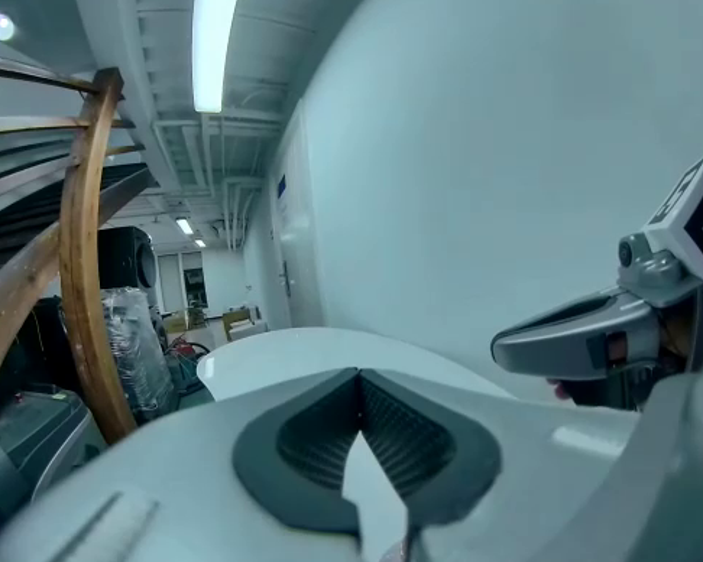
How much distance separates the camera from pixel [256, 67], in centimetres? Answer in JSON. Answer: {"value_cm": 105.4}
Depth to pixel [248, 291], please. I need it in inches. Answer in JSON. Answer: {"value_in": 157.7}
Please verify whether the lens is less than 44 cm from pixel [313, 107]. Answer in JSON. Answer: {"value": false}
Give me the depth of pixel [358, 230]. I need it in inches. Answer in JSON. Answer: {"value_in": 31.8}
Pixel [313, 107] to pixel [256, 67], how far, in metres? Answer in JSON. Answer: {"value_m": 0.704}
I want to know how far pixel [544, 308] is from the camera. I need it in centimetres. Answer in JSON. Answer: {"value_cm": 32.5}
